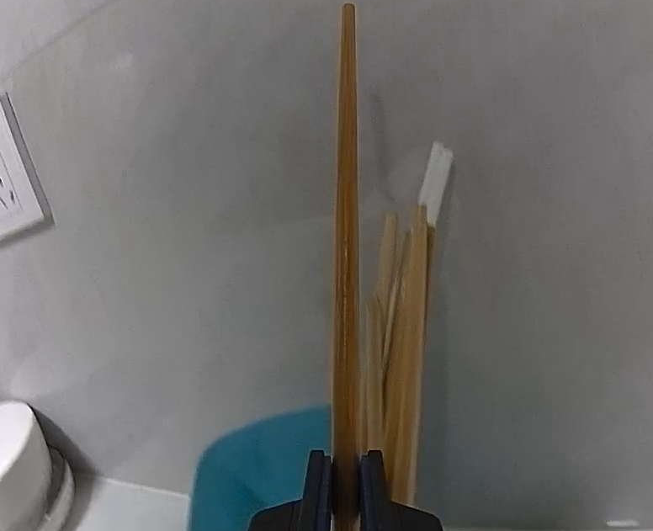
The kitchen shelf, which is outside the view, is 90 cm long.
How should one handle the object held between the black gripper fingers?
Gently, avoiding any bending force.

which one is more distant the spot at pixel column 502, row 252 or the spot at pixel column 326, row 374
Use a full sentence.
Of the spot at pixel column 502, row 252 and the spot at pixel column 326, row 374, the camera is farther from the spot at pixel column 326, row 374.

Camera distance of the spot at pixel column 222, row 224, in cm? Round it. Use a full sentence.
The camera sees the spot at pixel column 222, row 224 at a depth of 24 cm.

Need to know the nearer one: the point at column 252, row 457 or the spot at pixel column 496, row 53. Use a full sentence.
In the depth comparison of the point at column 252, row 457 and the spot at pixel column 496, row 53, the closer one is the spot at pixel column 496, row 53.

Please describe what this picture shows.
A black gripper holds a long wooden stick upright before a grey wall, with several other wooden sticks and a blue object behind it.

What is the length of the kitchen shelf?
The kitchen shelf is 90 cm long.

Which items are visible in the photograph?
Wooden sticks, blue object, wall outlet, white round object, gripper fingers.

